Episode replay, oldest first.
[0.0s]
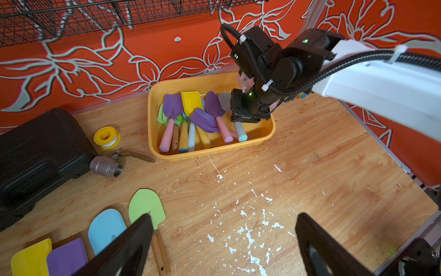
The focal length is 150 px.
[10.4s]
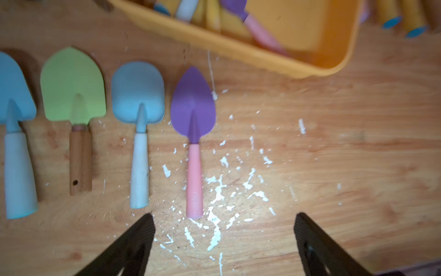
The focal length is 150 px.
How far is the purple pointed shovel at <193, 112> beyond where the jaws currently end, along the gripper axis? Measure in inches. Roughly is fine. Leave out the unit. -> 7
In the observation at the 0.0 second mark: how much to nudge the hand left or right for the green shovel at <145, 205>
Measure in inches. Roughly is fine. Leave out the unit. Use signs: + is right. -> -8
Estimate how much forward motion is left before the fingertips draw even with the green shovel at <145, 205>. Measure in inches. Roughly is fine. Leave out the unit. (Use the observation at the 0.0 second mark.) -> 8
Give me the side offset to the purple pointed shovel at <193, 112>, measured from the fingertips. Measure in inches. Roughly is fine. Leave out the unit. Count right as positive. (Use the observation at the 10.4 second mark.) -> -2
